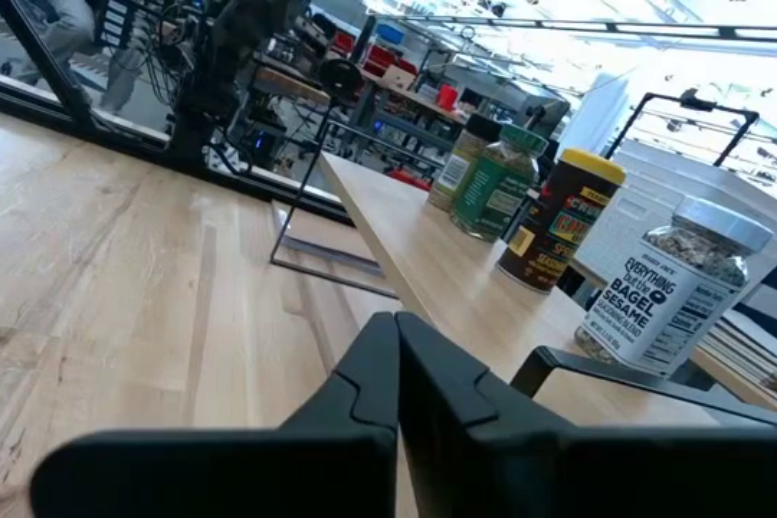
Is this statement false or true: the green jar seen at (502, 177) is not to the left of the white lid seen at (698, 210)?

false

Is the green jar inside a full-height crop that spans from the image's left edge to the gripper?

no

